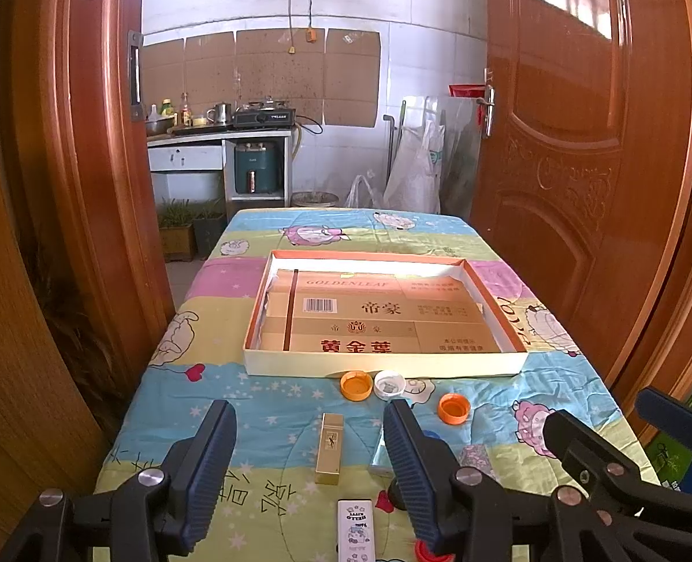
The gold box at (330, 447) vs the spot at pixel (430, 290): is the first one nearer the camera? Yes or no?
yes
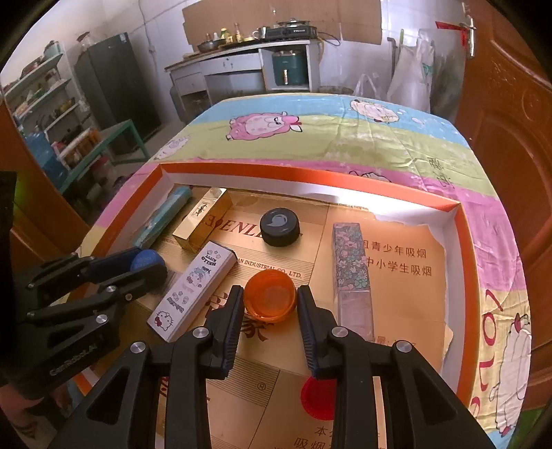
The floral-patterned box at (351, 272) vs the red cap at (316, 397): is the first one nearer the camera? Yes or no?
no
